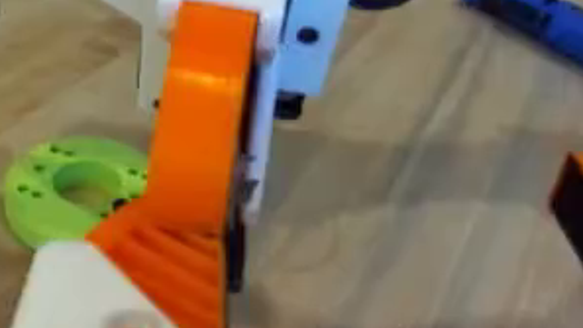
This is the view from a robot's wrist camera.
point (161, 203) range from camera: 4.8 inches.
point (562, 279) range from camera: 17.1 inches.
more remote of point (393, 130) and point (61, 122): Point (393, 130).
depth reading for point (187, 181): 4.9 inches.
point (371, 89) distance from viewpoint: 22.4 inches.
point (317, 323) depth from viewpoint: 14.6 inches.
